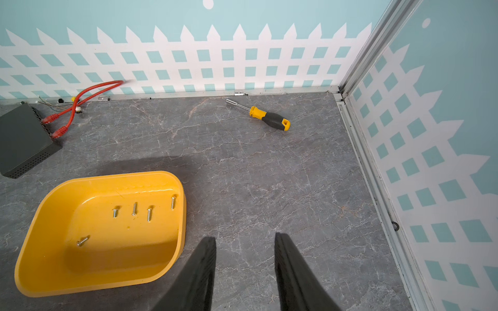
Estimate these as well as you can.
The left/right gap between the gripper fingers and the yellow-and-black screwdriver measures 0.060 m right.
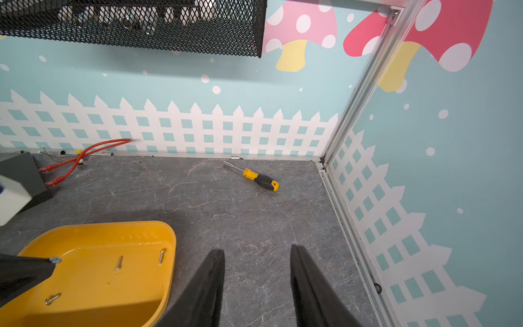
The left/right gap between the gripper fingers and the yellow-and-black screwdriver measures 0.015 m right.
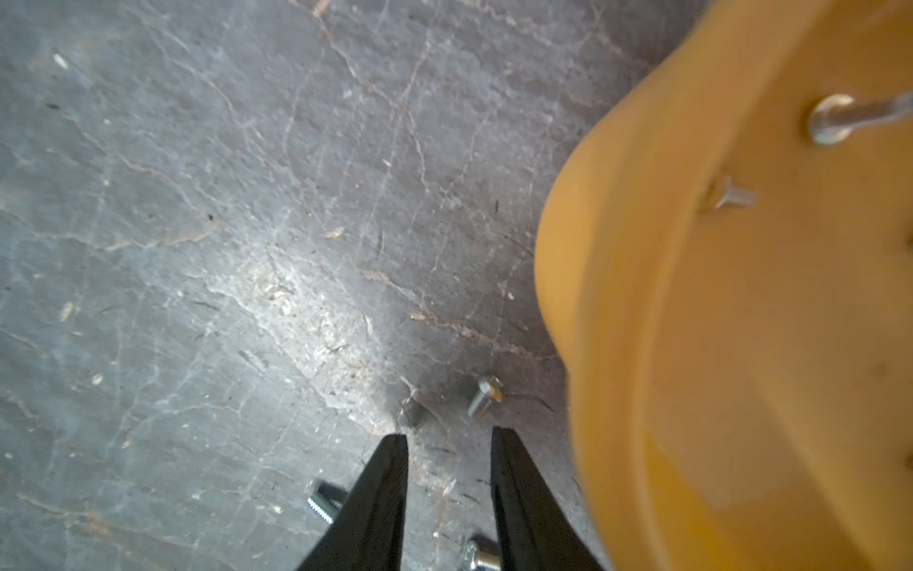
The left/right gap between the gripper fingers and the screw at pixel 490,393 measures 0.012 m right.
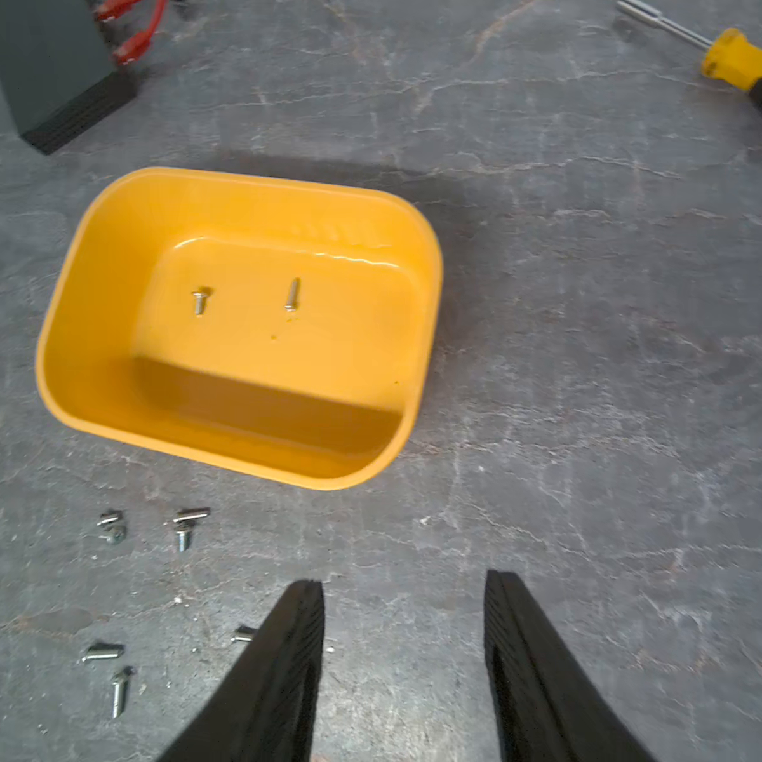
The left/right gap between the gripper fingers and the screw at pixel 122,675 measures 0.187 m left.
